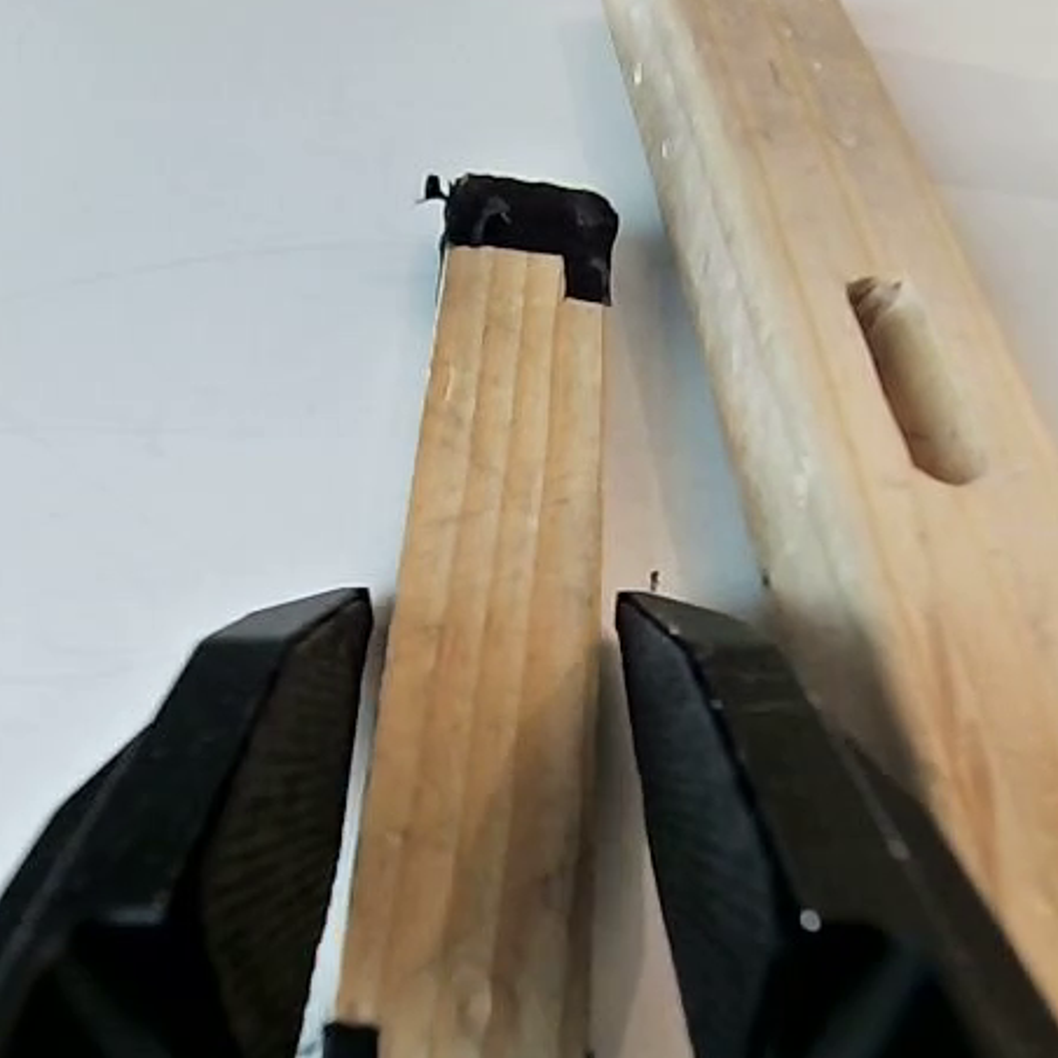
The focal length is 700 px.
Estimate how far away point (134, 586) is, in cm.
9.7
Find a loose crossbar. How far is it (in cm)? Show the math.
Location: (509, 633)
Edges: (392, 622), (600, 630)
Apparent size = √((600 − 392)² + (630 − 622)²) = 208 px
Actual size ≈ 2.7 cm
Depth = focal length × actual size / apparent size = 700 × 2.7 / 208 = 9.1 cm
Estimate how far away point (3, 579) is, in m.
0.094
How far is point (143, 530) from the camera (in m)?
0.100
